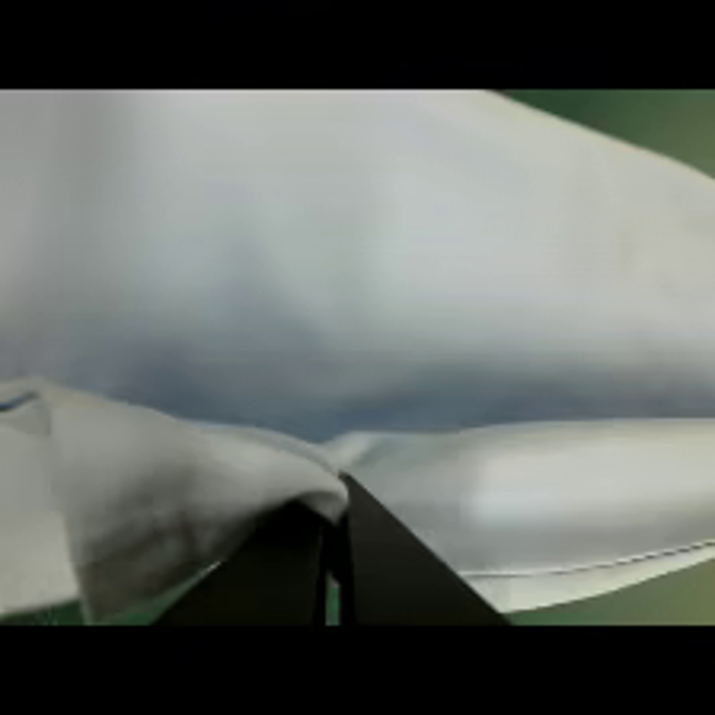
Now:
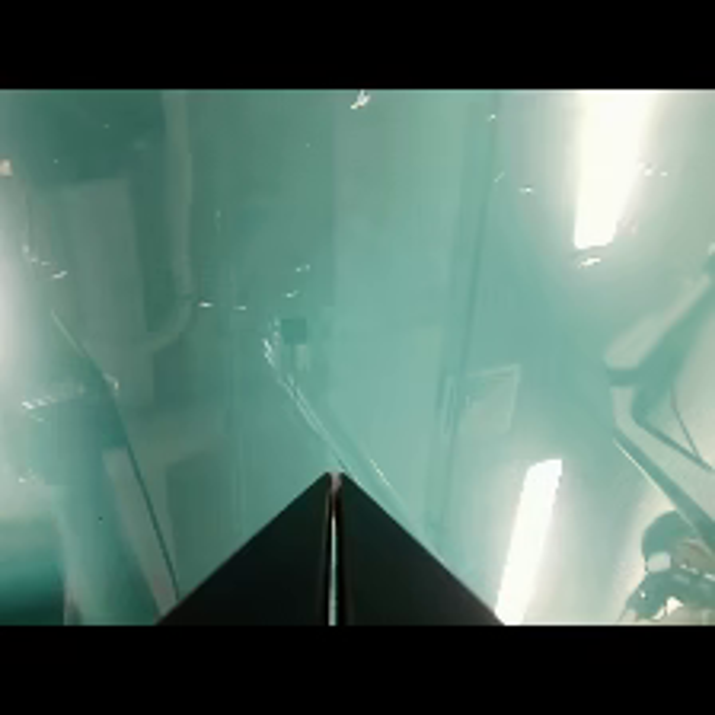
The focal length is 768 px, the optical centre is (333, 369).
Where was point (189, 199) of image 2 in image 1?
out of view
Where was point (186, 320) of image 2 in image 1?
out of view
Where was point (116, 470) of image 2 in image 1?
out of view
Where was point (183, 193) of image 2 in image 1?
out of view
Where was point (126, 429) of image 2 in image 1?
out of view
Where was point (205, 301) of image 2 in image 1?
out of view
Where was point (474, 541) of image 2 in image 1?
out of view
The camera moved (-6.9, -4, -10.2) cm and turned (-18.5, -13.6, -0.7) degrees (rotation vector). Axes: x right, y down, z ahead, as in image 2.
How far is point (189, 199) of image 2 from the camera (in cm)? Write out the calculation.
Match in image 1: out of view, so can't triangulate
Depth ≈ 27.4 cm
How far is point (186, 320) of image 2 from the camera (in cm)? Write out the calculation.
Match in image 1: out of view, so can't triangulate
Depth ≈ 29.7 cm
